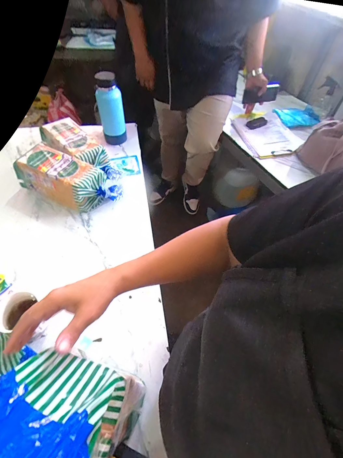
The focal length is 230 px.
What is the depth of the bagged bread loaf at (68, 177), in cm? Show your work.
Edge pixels: (14, 161), (119, 197)
True size ≈ 35.5 cm
Apparent size = √((119 − 14)² + (197 − 161)²) = 111 px
Distance = focal length × true size ÷ apparent size = 230 × 35.5 ÷ 111 = 73.6 cm
